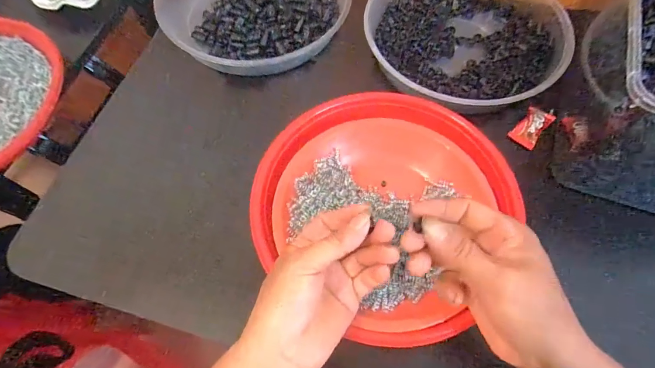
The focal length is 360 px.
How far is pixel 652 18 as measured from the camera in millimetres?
351

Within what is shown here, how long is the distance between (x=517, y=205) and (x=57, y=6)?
59.1 centimetres

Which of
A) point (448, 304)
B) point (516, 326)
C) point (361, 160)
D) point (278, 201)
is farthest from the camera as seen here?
point (361, 160)

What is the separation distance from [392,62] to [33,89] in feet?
1.371

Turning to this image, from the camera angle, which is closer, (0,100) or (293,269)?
(293,269)

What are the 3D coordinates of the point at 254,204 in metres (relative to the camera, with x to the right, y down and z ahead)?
(-0.067, 0.019, 0.332)

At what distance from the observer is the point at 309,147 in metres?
0.356

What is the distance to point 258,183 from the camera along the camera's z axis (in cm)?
34.2

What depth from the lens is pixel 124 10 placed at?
1.683 ft

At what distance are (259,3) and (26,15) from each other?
1.613 feet

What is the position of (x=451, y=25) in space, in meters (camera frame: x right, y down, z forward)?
(0.158, -0.202, 0.459)

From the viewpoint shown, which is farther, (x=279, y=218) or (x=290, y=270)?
(x=279, y=218)

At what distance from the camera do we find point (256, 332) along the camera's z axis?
22.5 centimetres

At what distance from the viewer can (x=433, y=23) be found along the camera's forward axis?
460 millimetres

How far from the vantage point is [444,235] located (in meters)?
0.232

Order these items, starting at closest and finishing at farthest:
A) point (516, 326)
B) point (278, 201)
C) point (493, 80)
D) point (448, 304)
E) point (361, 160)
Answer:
point (516, 326) < point (448, 304) < point (278, 201) < point (361, 160) < point (493, 80)

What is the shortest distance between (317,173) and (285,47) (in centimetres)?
17.9

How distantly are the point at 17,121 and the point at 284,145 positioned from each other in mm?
301

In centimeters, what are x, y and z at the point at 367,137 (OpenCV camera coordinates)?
(4.1, -4.8, 36.9)

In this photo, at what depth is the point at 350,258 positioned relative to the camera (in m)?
0.268

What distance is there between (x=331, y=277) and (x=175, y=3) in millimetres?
407

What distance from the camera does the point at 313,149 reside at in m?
0.356
